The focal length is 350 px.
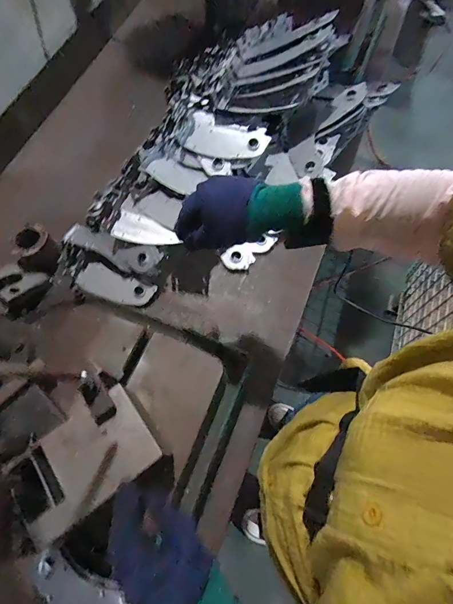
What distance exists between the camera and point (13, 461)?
0.459 metres

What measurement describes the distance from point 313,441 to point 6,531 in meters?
0.402

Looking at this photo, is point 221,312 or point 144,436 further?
point 221,312

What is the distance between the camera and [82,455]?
46.6 cm

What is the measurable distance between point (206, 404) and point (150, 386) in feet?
0.311

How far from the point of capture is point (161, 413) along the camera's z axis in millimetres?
563

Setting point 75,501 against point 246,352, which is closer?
point 75,501

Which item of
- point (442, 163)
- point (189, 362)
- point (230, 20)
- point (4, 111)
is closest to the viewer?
point (189, 362)

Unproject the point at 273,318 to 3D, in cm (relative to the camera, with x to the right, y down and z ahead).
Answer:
(9.4, 3.2, 70.3)

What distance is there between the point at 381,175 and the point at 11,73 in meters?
1.459

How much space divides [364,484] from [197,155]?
684mm

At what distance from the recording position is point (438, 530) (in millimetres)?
193

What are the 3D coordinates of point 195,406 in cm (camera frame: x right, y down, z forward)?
(-5.1, 17.0, 57.5)

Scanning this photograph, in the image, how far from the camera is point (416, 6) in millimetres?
2101

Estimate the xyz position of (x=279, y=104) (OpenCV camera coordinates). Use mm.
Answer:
(107, -394, 704)

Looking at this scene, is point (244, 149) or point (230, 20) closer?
point (244, 149)

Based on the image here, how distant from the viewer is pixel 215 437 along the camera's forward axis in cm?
57.1

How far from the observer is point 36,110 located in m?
1.365

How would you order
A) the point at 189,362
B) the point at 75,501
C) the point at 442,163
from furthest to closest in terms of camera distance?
the point at 442,163, the point at 189,362, the point at 75,501

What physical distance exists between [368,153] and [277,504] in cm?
172.3

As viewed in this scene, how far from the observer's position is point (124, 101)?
36.78 inches

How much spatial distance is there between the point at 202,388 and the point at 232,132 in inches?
20.47

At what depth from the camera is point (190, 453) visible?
543mm
